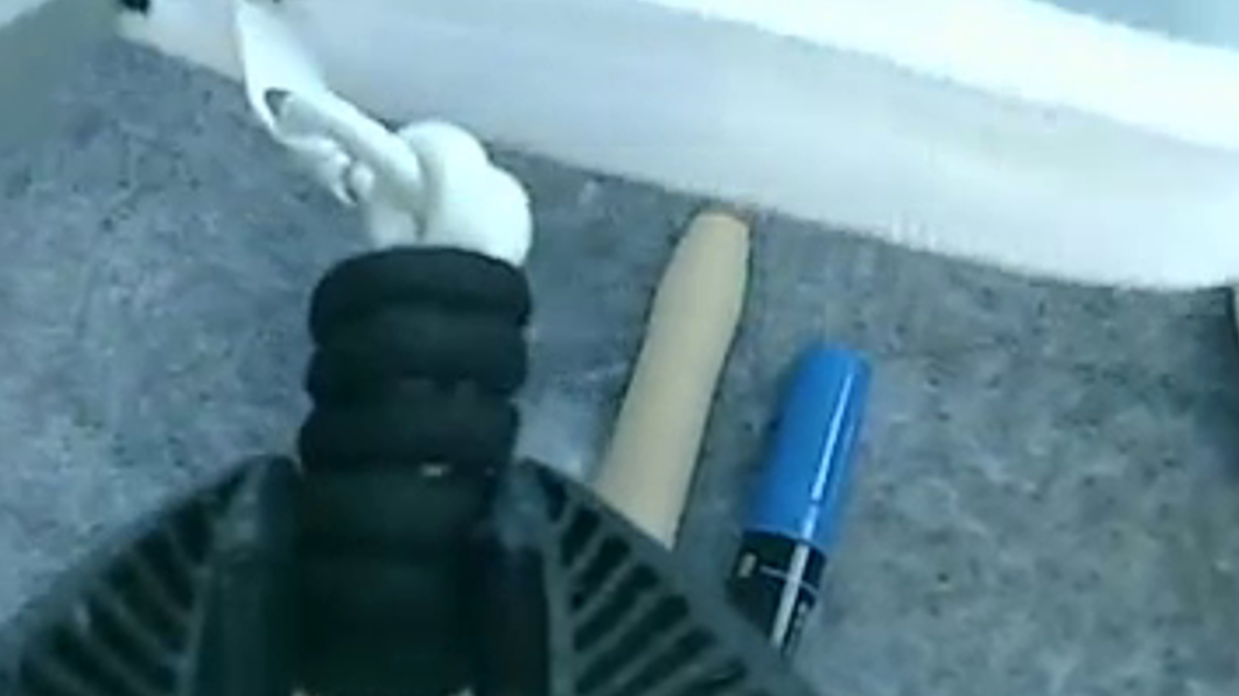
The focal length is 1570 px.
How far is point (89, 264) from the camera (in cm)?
23.1
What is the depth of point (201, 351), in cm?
22.1
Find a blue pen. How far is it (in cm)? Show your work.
Position in the image: (806, 477)
Endpoints: (751, 482), (842, 505)
Size in pixels = sqrt((842 - 751)^2 + (505 - 482)^2) = 94 px
Actual size ≈ 1.1 cm
Distance from the camera = focal length * actual size / size in pixels = 1570 * 1.1 / 94 = 18.4 cm
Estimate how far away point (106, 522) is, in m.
0.21
